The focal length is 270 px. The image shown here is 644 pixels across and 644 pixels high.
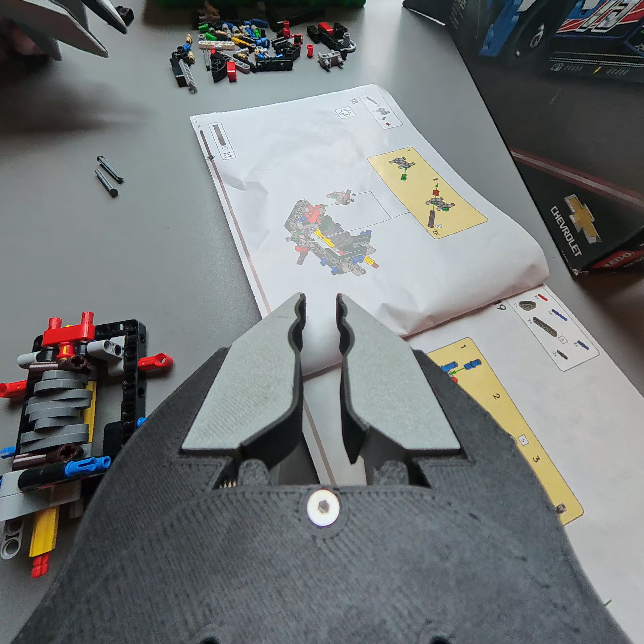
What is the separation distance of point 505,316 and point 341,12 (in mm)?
447

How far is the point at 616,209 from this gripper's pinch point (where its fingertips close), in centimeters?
19.5

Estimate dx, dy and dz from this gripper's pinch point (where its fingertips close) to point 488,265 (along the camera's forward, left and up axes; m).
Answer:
(0.030, -0.113, 0.024)

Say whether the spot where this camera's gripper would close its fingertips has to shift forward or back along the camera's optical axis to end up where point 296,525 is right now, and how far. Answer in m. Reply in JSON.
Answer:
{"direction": "back", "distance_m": 0.105}

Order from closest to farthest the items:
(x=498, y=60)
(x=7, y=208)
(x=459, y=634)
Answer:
(x=459, y=634)
(x=7, y=208)
(x=498, y=60)

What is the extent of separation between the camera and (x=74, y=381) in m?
0.130

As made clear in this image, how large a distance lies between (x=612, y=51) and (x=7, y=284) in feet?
1.366

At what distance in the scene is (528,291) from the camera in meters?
0.187

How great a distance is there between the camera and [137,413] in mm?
142

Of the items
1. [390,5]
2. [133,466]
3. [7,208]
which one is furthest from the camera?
[390,5]

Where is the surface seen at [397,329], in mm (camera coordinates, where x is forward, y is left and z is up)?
(166, -46, -4)

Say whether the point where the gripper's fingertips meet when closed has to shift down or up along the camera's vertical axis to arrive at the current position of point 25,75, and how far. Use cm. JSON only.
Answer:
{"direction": "up", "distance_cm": 23.1}

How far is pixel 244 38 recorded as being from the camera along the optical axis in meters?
0.307

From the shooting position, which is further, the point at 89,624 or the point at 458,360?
the point at 458,360

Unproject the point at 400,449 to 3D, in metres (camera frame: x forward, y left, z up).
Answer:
(0.064, -0.019, -0.030)

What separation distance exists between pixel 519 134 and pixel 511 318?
0.184m

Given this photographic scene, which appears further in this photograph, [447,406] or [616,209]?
[616,209]

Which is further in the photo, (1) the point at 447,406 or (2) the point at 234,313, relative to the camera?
(2) the point at 234,313

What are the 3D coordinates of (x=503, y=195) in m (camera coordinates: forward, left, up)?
(0.228, -0.153, 0.107)

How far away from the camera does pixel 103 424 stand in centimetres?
14.7

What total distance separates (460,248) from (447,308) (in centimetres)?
5.0

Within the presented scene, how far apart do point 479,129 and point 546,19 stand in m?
0.076

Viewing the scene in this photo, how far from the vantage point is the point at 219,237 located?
0.656 ft

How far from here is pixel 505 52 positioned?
0.254 meters

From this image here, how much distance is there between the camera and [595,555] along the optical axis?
0.128 m

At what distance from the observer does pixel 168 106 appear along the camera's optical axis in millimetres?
259

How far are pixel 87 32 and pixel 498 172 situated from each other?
347mm
